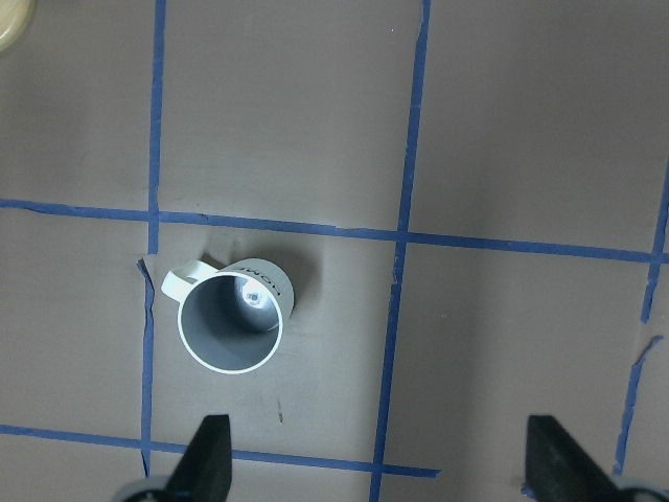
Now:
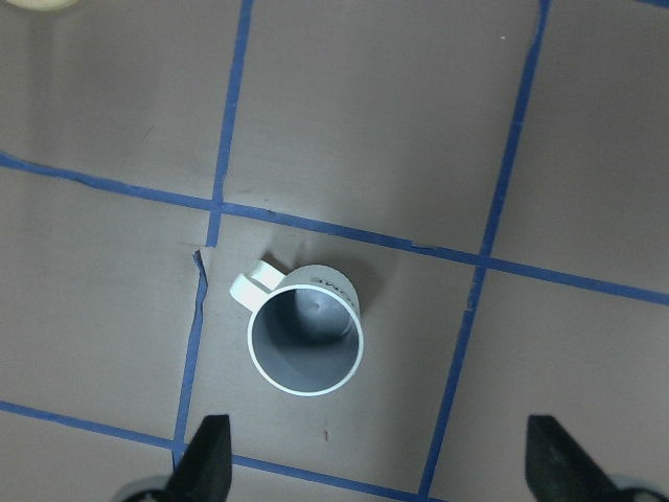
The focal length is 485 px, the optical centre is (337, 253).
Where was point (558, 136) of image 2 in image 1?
[452, 114]
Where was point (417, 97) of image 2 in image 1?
[320, 95]
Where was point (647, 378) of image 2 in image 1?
[571, 326]
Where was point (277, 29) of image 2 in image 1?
[187, 50]
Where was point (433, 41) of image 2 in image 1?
[327, 43]
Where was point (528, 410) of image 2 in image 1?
[465, 370]
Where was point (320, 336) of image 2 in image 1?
[263, 324]
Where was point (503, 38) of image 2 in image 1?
[389, 33]
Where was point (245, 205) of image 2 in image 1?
[179, 212]
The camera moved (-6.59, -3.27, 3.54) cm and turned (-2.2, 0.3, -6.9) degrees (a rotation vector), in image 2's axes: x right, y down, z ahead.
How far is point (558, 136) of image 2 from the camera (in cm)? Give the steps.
Same point in image 1: (452, 114)
Lens distortion: small
Corrected for the turn = (452, 114) rotated by (2.2, -0.3, 6.9) degrees = (468, 109)
Disparity in x = 468 - 558 = -90 px
Pixels from centre = 468 - 337 = 131 px
Depth = (focal length * move right - pixels from centre * move ahead) / disparity = (485 * (-6.59) - 131 * 3.54) / (-90) = (-3196.15 - 463.74) / (-90) = -3659.89 / (-90) = 40.7 cm
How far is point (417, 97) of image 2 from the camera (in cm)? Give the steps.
Same point in image 1: (320, 95)
Lens distortion: small
Corrected for the turn = (320, 95) rotated by (2.2, -0.3, 6.9) degrees = (338, 73)
Disparity in x = 338 - 417 = -79 px
Pixels from centre = 338 - 337 = 1 px
Depth = (focal length * move right - pixels from centre * move ahead) / disparity = (485 * (-6.59) - 1 * 3.54) / (-79) = (-3196.15 - 3.54) / (-79) = -3199.69 / (-79) = 40.5 cm
